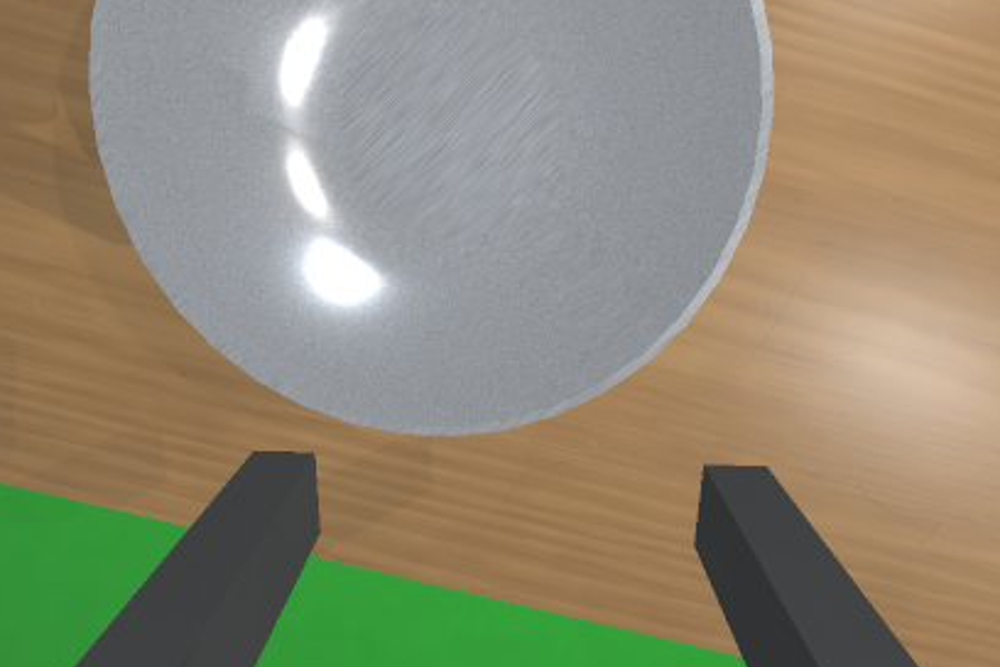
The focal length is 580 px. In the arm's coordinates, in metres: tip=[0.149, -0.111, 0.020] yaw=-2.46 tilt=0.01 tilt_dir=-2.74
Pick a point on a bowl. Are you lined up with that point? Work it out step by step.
Bowl: pixel (432, 77)
Where the gripper would land: (507, 378)
Gap right in the image ≈ -0.028 m
Gap up in the image ≈ 0.095 m
Image right, in the arm's axes = (cos(yaw), sin(yaw)) = (cos(-2.46), sin(-2.46)) = (-0.777, -0.630)
Image up, in the arm's axes = (-sin(yaw), cos(yaw)) = (0.630, -0.777)
Move = gap right × image right + gap up × image up = -0.028 × (-0.777, -0.630) + 0.095 × (0.630, -0.777) = (0.082, -0.056) m
Goal = tip + move = (0.149, -0.111) + (0.082, -0.056) = (0.231, -0.167) m
Length of the move = √(0.082² + (-0.056)²) = 0.099 m
Lined up (within 0.02 m)? 0.099 ≥ 0.02, so no
